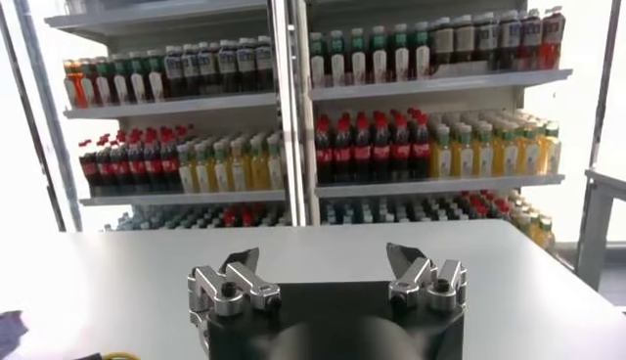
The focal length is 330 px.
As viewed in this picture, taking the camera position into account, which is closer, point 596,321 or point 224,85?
point 596,321

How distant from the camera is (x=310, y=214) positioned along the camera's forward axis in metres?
1.241

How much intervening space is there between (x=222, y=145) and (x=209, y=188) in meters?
0.178

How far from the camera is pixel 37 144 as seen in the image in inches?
47.79

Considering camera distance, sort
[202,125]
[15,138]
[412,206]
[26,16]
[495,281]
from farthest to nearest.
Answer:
[15,138]
[26,16]
[202,125]
[412,206]
[495,281]

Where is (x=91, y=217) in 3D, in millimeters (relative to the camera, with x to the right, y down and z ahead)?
(-1491, 223, 2129)

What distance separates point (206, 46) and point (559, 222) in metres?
1.788

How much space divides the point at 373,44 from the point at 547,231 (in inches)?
36.33

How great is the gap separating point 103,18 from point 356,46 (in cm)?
94.7

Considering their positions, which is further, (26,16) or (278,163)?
(26,16)

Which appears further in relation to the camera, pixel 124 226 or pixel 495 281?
pixel 124 226

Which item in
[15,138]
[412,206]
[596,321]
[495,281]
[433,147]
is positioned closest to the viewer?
[596,321]

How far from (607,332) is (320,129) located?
3.142ft

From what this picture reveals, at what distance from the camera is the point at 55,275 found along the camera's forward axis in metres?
0.574

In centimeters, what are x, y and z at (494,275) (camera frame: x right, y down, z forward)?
(26.1, 13.4, 47.2)

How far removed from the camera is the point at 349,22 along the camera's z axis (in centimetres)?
137.8

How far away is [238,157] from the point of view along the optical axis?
1251 mm

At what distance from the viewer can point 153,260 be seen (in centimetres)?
60.1

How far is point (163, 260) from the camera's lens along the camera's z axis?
597mm

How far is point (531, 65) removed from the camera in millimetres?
1096

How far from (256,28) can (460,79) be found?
0.865 meters

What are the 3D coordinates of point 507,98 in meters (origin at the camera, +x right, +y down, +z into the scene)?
(0.839, -0.377, 1.419)

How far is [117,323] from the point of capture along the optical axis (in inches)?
17.12
